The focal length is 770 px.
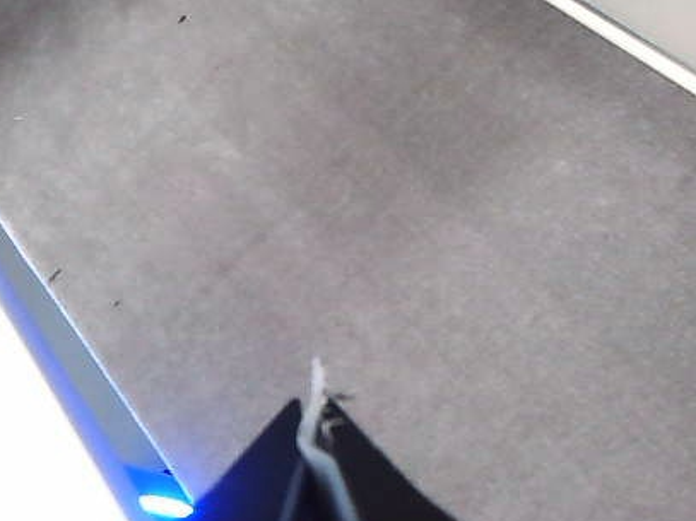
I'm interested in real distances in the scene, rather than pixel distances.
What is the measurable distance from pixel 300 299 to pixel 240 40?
0.151 m

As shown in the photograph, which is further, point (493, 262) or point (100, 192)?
point (100, 192)

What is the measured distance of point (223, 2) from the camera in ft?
1.383

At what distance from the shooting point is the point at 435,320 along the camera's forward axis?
0.333 m

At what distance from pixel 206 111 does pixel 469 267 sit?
0.167m

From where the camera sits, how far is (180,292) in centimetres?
37.8

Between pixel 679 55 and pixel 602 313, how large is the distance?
10.0 cm

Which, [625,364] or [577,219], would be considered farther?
[577,219]

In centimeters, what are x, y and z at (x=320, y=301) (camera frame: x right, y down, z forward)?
(-1.3, 1.9, 35.3)

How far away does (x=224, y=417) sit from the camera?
0.352 meters

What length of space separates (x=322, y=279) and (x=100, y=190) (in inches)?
5.62

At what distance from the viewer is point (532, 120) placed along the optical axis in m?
0.344

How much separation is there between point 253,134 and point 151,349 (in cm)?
12.0

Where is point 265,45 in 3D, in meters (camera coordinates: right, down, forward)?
(-0.043, -0.113, 0.404)

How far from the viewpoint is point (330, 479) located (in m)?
0.100

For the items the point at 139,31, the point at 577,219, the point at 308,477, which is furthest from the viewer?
the point at 139,31

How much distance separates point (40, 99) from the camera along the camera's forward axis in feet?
1.464

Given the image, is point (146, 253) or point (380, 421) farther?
point (146, 253)

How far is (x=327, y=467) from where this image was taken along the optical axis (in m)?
0.103

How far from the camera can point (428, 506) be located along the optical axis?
0.092m

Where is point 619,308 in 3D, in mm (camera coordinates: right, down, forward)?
(107, 19, 310)

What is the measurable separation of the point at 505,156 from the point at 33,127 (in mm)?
272

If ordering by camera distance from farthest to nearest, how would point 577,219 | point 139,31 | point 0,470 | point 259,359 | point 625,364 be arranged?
point 139,31
point 0,470
point 259,359
point 577,219
point 625,364
